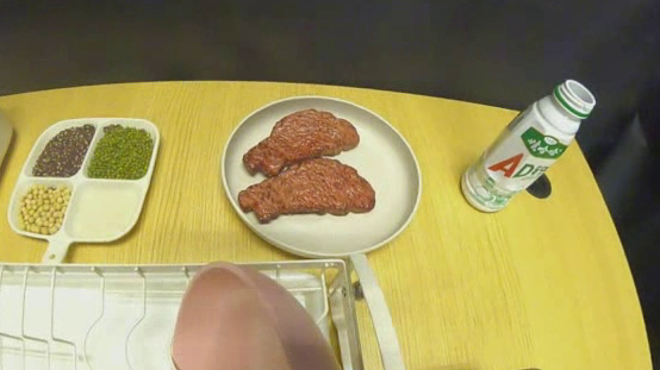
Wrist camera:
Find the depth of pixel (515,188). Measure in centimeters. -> 35.7 centimeters.
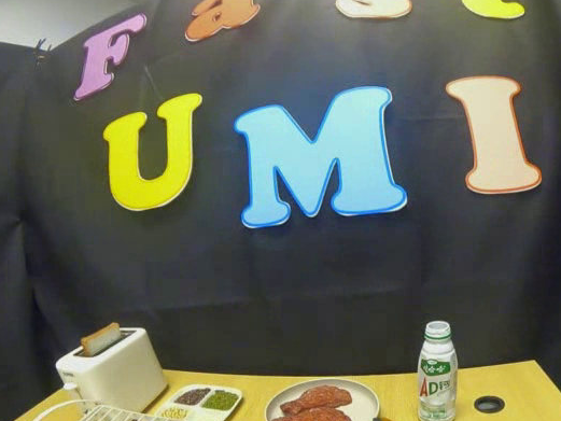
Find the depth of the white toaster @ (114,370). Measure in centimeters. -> 52.5 centimeters.
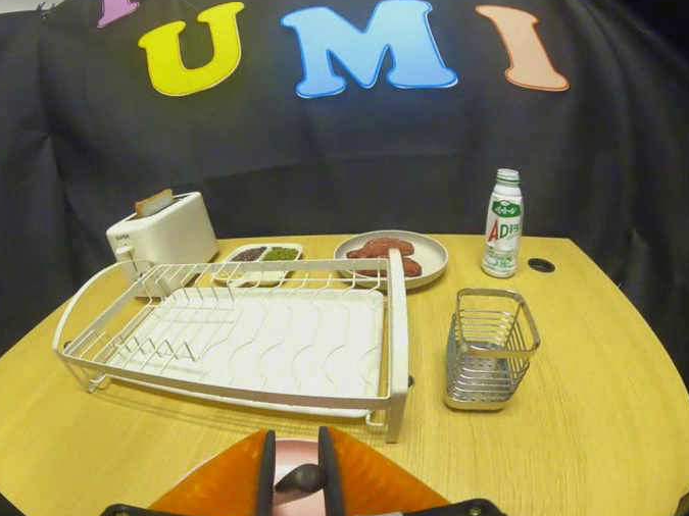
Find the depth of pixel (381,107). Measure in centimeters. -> 61.6 centimeters.
